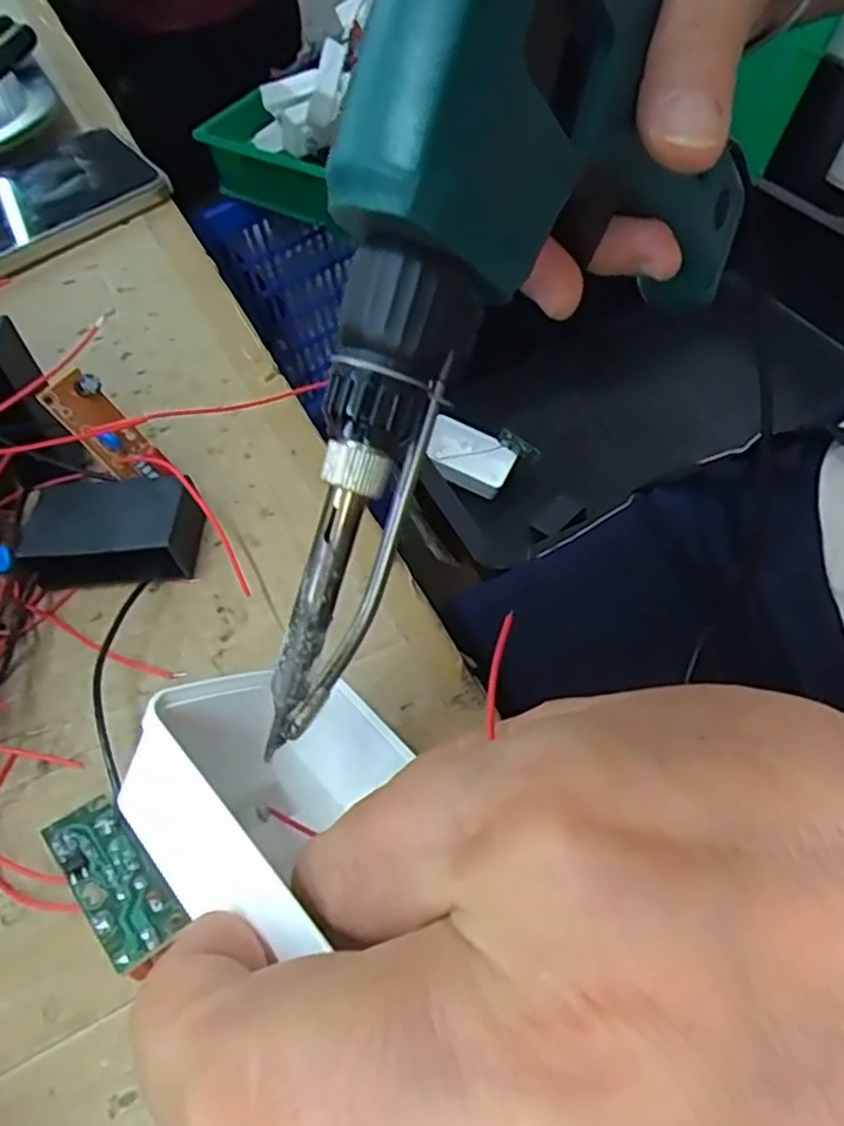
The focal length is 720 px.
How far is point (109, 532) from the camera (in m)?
0.211
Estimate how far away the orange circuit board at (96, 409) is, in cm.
22.9
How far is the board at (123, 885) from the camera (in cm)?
16.4
